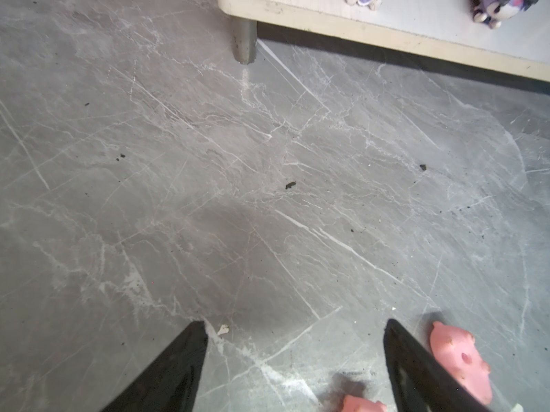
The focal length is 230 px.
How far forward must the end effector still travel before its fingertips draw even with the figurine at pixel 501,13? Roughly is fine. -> 0.18m.
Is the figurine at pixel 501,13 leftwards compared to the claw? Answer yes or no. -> No.
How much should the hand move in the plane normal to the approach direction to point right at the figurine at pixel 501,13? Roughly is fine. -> 0.18m to the right and 0.13m up.
